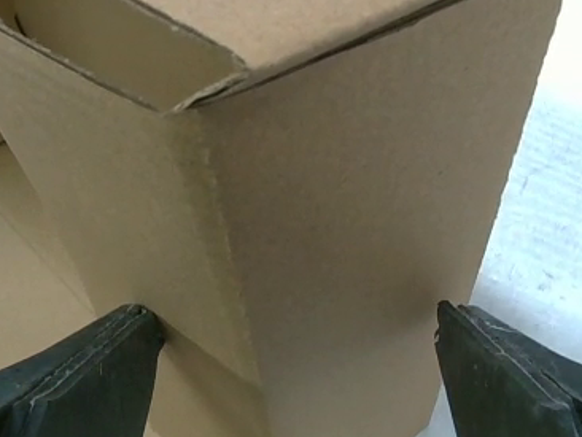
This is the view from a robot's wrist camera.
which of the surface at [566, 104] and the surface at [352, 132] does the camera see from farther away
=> the surface at [566, 104]
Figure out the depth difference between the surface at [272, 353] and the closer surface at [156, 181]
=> 2.6 cm
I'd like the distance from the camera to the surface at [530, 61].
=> 11.0 cm
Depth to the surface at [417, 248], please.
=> 12.9 cm
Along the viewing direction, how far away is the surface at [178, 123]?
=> 7.6 cm
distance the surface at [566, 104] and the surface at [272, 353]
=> 19.5 cm
